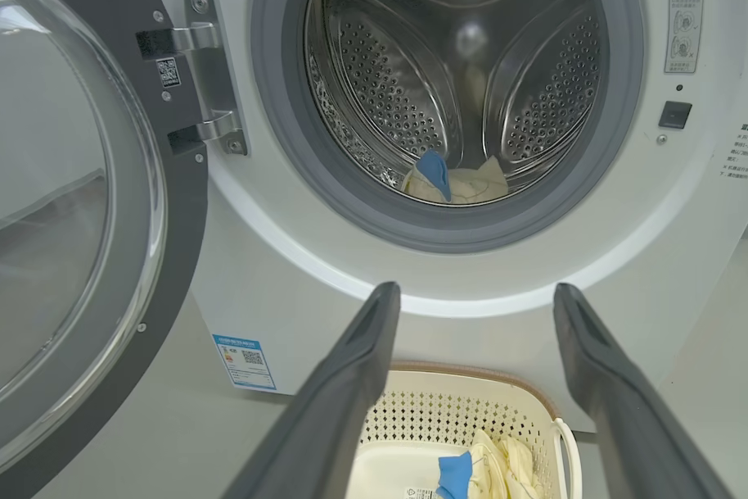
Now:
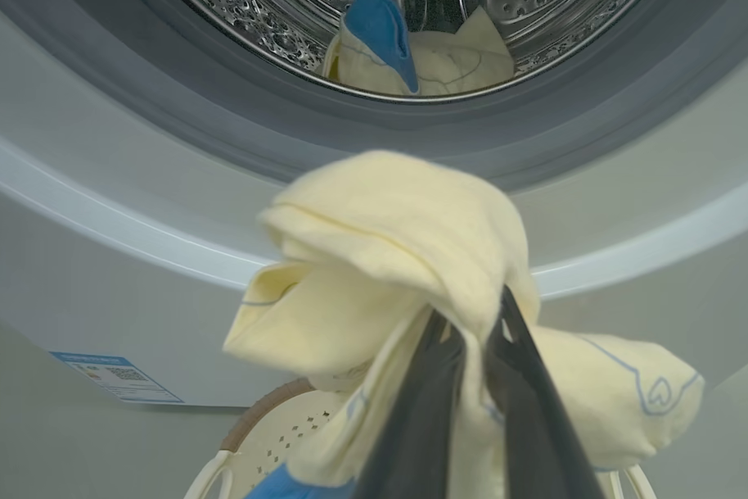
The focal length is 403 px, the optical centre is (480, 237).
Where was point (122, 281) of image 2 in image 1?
[285, 284]
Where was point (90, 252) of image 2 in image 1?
[278, 265]
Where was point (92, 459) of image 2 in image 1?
[204, 428]
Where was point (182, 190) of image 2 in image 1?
[331, 237]
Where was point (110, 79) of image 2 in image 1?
[318, 185]
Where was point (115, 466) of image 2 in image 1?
[219, 434]
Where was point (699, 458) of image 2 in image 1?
hidden
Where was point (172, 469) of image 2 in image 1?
[258, 439]
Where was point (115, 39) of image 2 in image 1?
[326, 170]
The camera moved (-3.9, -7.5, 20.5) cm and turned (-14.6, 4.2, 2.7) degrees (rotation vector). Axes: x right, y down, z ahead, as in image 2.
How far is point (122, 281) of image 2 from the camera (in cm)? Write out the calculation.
Same point in image 1: (285, 284)
Lens distortion: too large to triangulate
Estimated depth ≈ 23.3 cm
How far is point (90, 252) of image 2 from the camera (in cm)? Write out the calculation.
Same point in image 1: (278, 265)
Lens distortion: too large to triangulate
Estimated depth ≈ 21.3 cm
